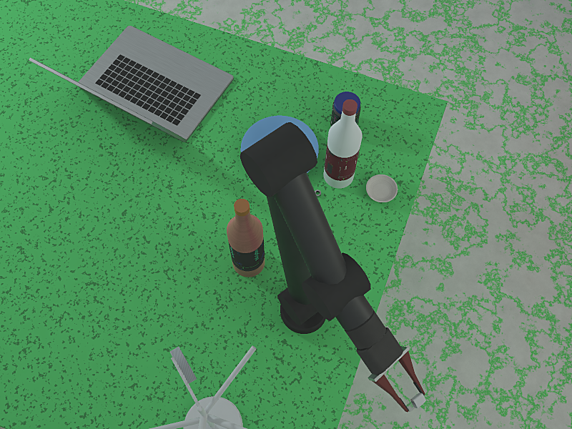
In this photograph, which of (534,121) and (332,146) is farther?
(534,121)

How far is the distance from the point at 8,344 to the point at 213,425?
1.645 ft

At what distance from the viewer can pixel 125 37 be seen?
5.863 feet

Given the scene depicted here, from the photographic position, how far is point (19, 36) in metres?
1.802

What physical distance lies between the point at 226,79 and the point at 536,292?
1300 millimetres

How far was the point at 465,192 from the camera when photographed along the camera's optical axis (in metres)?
2.391

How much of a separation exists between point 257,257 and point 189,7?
67.01 inches

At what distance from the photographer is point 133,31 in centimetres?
179.6

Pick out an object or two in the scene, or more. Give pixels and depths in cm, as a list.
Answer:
- plug (416,402): 114.2 cm
- bottle (246,241): 132.6 cm

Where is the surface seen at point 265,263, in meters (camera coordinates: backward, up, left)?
(-1.518, -0.115, 0.048)

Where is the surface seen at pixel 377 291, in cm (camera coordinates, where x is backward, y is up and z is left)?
(-149.0, -17.7, -21.2)

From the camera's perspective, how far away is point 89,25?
182.0cm

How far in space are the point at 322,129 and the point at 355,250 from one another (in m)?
0.344

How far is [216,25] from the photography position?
2722 mm

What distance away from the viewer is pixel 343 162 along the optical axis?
1.489m

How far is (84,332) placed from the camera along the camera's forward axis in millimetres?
1445

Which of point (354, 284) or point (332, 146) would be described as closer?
point (354, 284)

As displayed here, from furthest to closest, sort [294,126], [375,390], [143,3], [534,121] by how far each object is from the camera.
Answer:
[143,3], [534,121], [375,390], [294,126]
